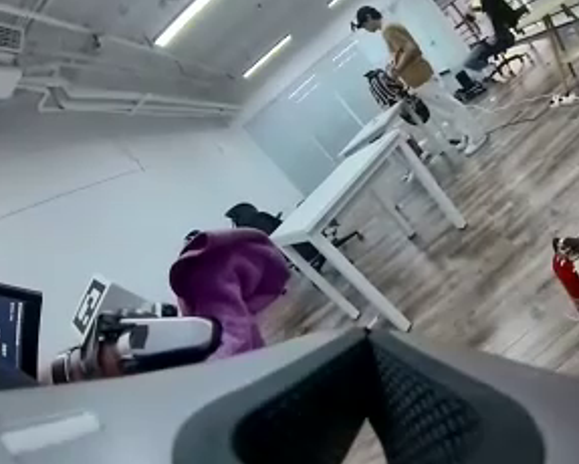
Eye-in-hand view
<question>Estimate the depth separation of the spot at pixel (321, 164) relative to the cloth at (226, 279).
Options: 5.28 m | 2.87 m</question>
<answer>5.28 m</answer>
<question>Is the spot at pixel (174, 152) nearer than 2 m to the camera or not?
Options: No | Yes</question>
<answer>No</answer>
<question>What's the straight distance from the spot at pixel (239, 321) over to the cloth at (226, 279)?
Options: 0.03 m | 0.07 m | 0.25 m | 0.13 m</question>
<answer>0.03 m</answer>
<question>Find the distance between the spot at pixel (239, 321) and the camera.
Options: 0.17 m | 0.24 m</question>
<answer>0.24 m</answer>
<question>What is the distance between the camera and the spot at pixel (368, 158)?
Options: 0.91 m | 1.45 m</question>
<answer>1.45 m</answer>
<question>From where this photo was taken, how far away is the spot at pixel (529, 118)?
Options: 1.84 m | 5.75 m | 1.04 m | 3.25 m</question>
<answer>1.84 m</answer>
